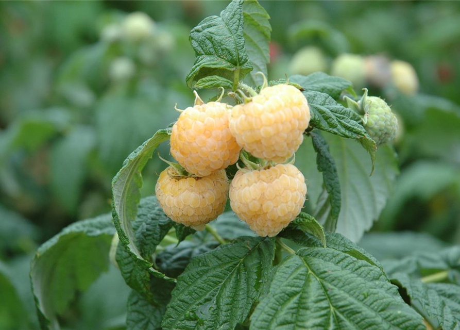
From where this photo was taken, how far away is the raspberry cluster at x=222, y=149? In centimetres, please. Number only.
23.8
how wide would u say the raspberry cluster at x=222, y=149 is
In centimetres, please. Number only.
4.3
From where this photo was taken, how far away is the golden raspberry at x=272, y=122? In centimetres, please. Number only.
22.9
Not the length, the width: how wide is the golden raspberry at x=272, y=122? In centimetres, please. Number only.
2.1
